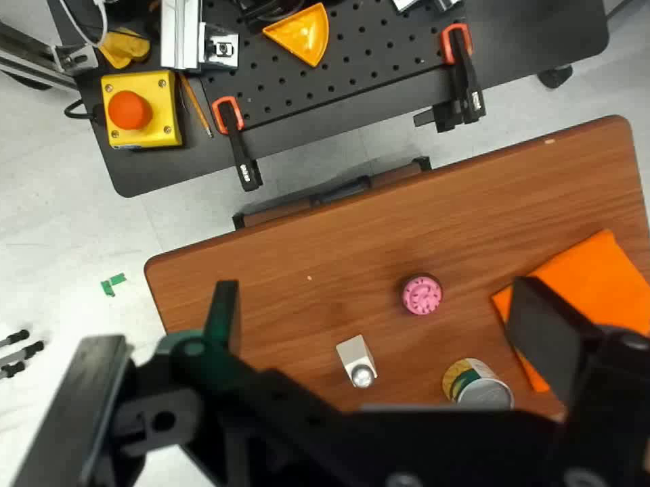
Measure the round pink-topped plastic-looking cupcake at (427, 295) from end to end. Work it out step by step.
True size ≈ 4.8 cm
Opposite edges: (401, 295), (442, 295)
Apparent size = 442 − 401 = 41 px
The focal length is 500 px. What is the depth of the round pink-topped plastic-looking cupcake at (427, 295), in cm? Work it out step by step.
Depth = focal length × true size ÷ apparent size = 500 × 4.8 ÷ 41 = 58.5 cm
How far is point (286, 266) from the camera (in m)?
0.605
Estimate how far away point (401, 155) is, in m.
1.325
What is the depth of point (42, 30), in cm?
121.2
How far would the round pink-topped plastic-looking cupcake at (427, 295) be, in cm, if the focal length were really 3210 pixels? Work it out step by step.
Depth = focal length × true size ÷ apparent size = 3210 × 4.8 ÷ 41 = 375.8 cm
